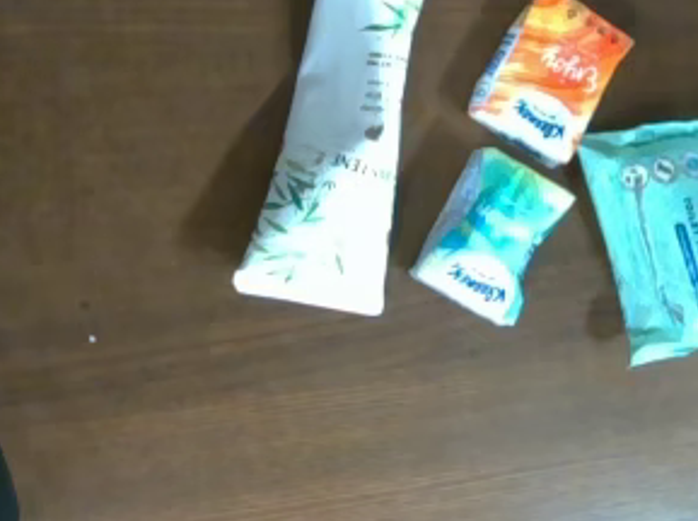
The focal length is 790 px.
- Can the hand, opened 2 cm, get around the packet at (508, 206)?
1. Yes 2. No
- 2.
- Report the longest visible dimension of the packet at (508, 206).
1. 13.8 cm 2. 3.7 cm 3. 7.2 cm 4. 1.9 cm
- 3.
